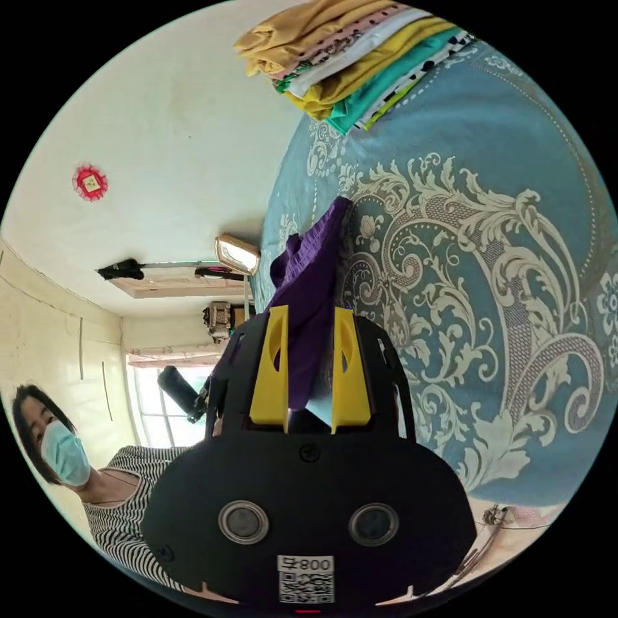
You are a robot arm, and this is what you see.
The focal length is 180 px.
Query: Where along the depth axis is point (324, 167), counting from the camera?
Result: The depth of point (324, 167) is 0.26 m.
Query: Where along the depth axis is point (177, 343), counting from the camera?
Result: The depth of point (177, 343) is 2.26 m.
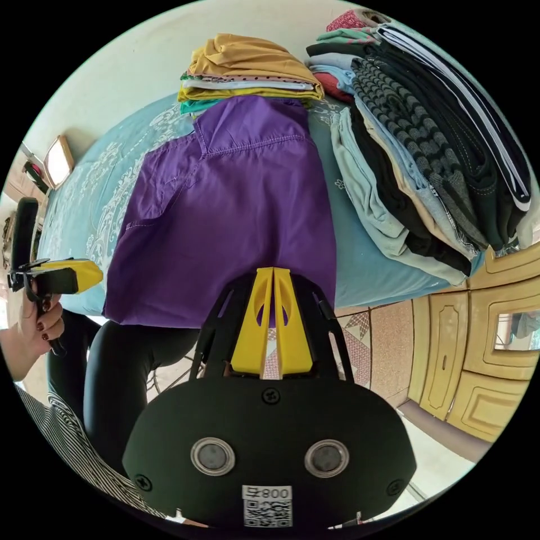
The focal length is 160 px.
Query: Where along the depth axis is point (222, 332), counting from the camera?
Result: The depth of point (222, 332) is 0.07 m.
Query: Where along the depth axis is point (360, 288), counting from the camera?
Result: The depth of point (360, 288) is 0.17 m.
